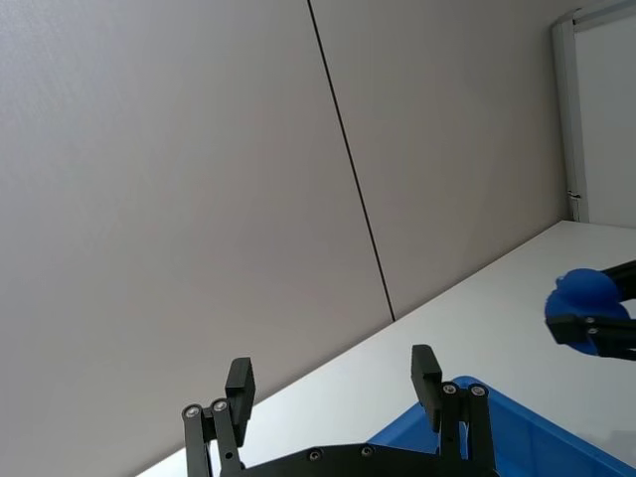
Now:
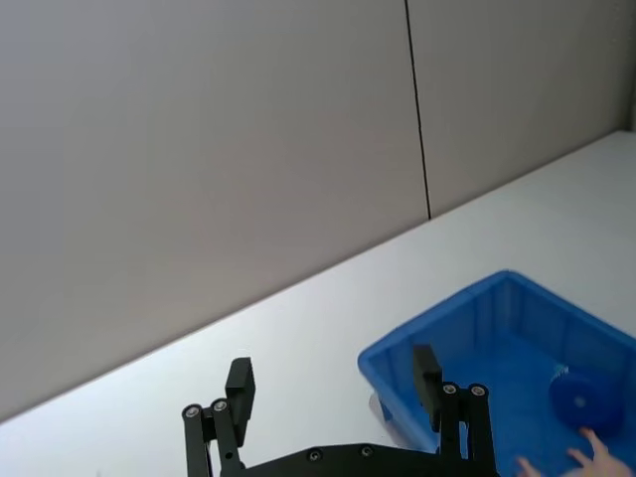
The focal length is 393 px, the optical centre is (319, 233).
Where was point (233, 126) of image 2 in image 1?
[182, 250]
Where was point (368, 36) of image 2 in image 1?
[309, 158]
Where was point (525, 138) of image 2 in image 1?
[474, 234]
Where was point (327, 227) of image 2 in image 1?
[287, 340]
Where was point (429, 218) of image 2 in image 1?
[393, 319]
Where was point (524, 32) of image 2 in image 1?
[453, 143]
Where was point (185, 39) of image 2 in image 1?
[132, 175]
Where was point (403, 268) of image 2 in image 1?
[368, 379]
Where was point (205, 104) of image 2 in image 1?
[153, 232]
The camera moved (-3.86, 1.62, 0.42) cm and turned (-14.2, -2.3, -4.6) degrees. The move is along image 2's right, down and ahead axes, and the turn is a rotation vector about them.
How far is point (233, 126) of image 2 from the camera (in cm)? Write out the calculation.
Match in image 1: (182, 250)
Lens distortion: small
With the camera's turn undone = (182, 250) rotated by (14.2, 2.3, 4.6) degrees = (200, 141)
Disparity in x = 200 - 233 = -33 px
Pixels from centre = 200 - 319 = -119 px
Depth = (focal length × move right - pixels from centre × move ahead) / disparity = (393 × (-3.86) - (-119) × 0.42) / (-33) = (-1516.98 - (-49.98)) / (-33) = -1467 / (-33) = 44.5 cm
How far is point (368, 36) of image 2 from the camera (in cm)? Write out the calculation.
Match in image 1: (309, 158)
Lens distortion: small
With the camera's turn undone = (309, 158) rotated by (14.2, 2.3, 4.6) degrees = (335, 50)
Disparity in x = 335 - 368 = -33 px
Pixels from centre = 335 - 319 = 16 px
Depth = (focal length × move right - pixels from centre × move ahead) / disparity = (393 × (-3.86) - 16 × 0.42) / (-33) = (-1516.98 - 6.72) / (-33) = -1523.7 / (-33) = 46.2 cm
